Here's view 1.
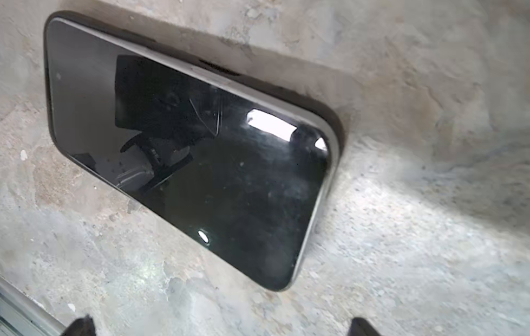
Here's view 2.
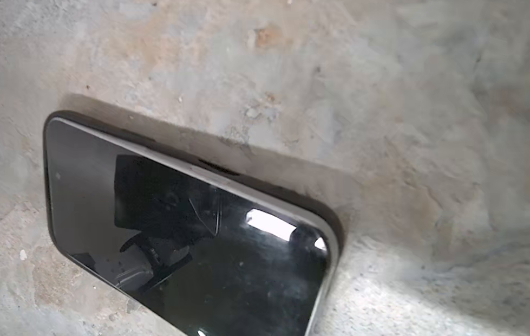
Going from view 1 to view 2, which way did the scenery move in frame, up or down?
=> down
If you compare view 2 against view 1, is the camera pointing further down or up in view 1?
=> down
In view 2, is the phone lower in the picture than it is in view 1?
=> yes
